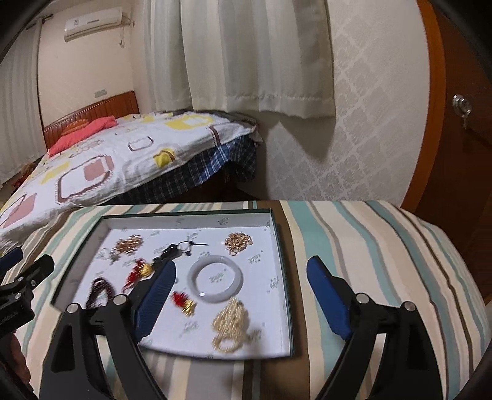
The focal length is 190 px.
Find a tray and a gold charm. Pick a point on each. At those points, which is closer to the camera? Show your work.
Tray: at (176, 334), depth ≈ 17.1 cm
Gold charm: at (236, 242), depth ≈ 27.9 cm
Compare the depths: 17.1 < 27.9
Closer: tray
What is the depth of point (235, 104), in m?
0.716
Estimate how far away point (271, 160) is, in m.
0.889
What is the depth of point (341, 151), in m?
0.601
